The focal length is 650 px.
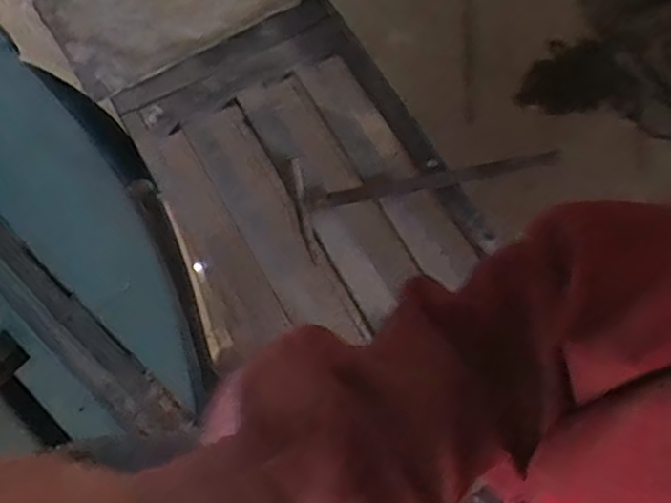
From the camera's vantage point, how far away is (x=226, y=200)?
91.1 centimetres

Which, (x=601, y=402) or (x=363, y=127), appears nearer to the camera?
(x=601, y=402)

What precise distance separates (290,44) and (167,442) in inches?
27.63

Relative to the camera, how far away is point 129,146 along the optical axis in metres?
0.937

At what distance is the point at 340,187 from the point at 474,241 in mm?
201

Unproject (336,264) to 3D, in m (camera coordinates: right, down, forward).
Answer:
(0.001, 0.018, 0.871)

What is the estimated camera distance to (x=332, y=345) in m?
0.282

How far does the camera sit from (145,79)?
933mm

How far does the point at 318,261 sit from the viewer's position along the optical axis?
2.849 feet

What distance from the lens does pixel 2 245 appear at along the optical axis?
50.9 cm

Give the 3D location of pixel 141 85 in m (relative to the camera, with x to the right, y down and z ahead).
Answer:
(-0.282, -0.242, 0.938)

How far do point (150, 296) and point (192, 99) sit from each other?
0.497m

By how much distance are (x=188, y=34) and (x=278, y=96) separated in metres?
0.176

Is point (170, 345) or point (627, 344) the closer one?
point (627, 344)

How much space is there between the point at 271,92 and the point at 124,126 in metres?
0.222

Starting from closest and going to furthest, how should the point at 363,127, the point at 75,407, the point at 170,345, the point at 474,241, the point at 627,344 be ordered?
1. the point at 627,344
2. the point at 75,407
3. the point at 170,345
4. the point at 474,241
5. the point at 363,127

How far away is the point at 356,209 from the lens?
0.898 meters

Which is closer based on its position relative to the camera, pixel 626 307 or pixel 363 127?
pixel 626 307

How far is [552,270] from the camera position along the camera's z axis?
30.7cm

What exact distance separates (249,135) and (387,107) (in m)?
0.208

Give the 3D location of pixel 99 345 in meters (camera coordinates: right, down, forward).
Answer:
(-0.177, 0.070, 0.484)

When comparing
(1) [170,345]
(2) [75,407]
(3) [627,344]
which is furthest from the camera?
(1) [170,345]

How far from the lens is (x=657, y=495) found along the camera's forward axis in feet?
0.790
